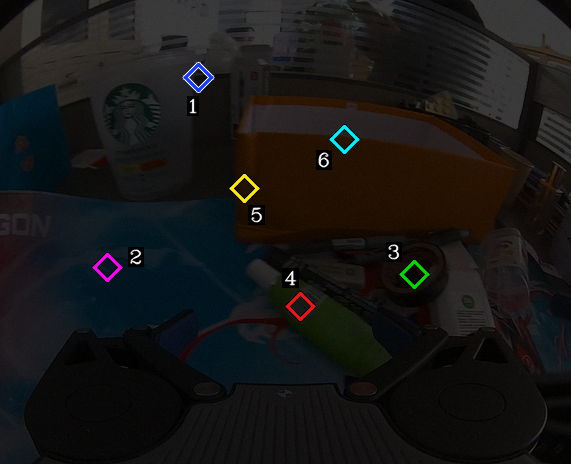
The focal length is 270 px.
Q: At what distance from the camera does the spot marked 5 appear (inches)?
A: 8.0 inches
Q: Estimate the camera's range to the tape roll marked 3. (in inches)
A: 8.1 inches
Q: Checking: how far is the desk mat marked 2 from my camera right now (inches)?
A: 8.2 inches
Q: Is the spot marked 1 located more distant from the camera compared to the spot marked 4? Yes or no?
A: yes
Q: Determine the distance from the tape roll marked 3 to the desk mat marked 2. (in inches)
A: 10.8 inches
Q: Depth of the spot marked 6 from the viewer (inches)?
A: 7.1 inches
